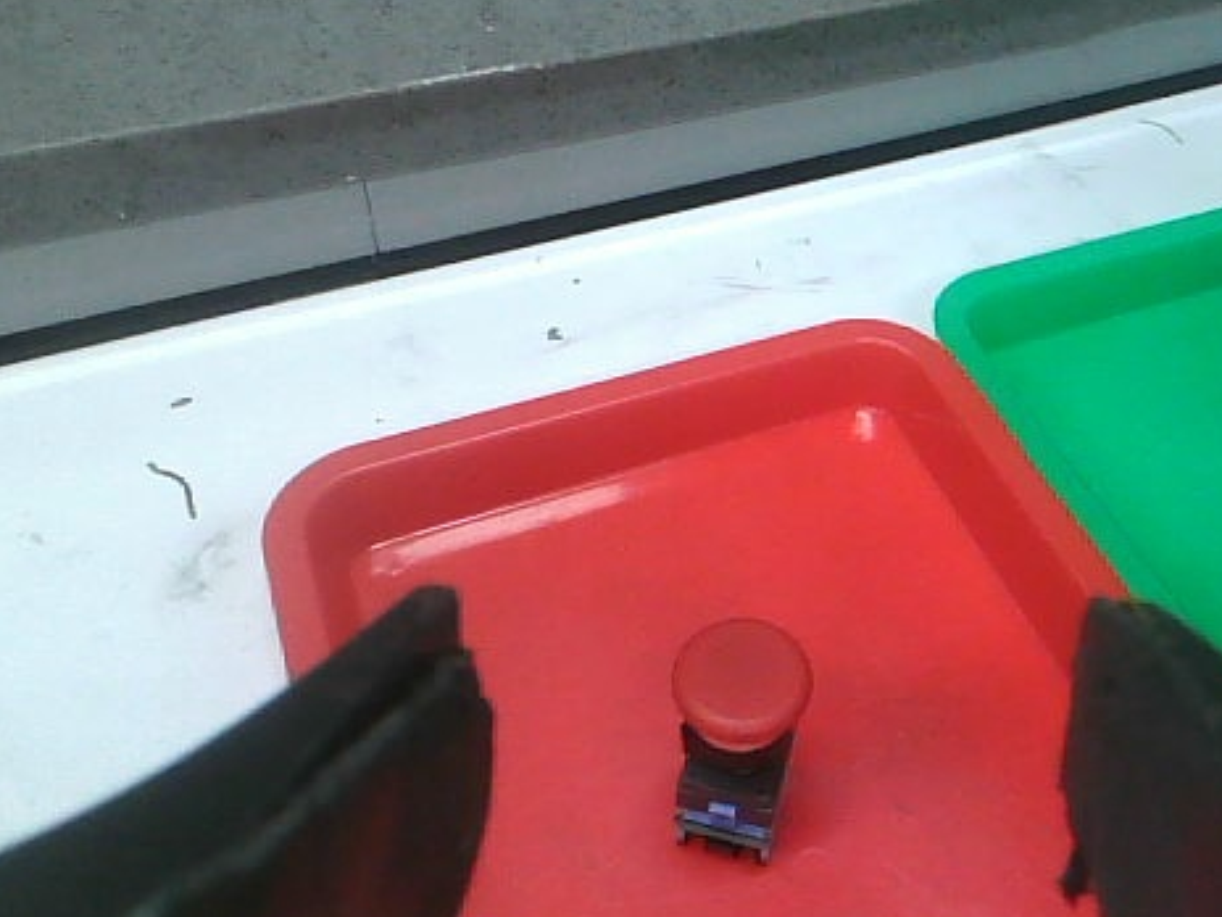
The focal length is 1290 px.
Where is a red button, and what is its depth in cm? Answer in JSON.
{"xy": [743, 670], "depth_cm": 34.9}
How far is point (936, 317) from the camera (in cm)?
53.7
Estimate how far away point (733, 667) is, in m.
0.349
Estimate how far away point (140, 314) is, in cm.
54.8
